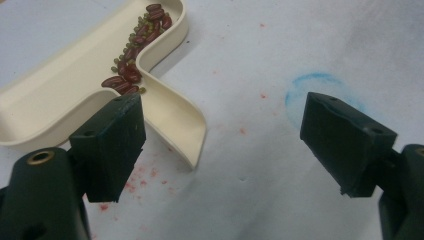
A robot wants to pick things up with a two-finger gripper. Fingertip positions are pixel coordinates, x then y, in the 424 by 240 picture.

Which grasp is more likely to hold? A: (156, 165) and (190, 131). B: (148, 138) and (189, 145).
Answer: A

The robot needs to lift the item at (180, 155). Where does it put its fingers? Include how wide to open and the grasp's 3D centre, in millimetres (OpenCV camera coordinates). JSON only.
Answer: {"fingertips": [[152, 157], [183, 128]], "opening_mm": 26, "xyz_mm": [-27, 14, 135]}

